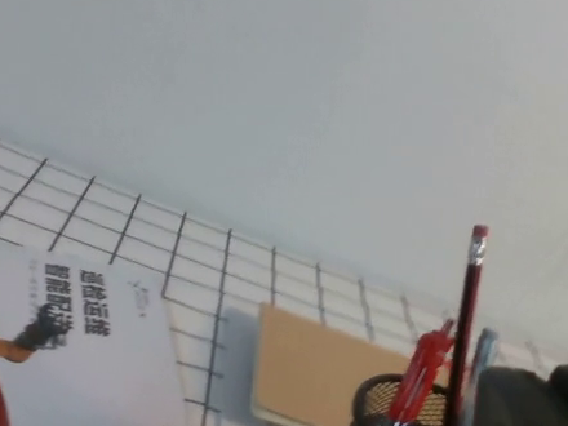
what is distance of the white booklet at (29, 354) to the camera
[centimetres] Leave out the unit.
50.2
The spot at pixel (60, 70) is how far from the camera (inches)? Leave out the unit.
29.5
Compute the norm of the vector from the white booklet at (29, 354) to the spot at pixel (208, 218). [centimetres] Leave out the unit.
33.2
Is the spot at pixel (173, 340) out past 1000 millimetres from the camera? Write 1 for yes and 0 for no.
0
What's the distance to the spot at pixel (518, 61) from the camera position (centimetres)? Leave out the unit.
73.8
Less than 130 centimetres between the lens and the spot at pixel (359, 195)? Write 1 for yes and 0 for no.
1
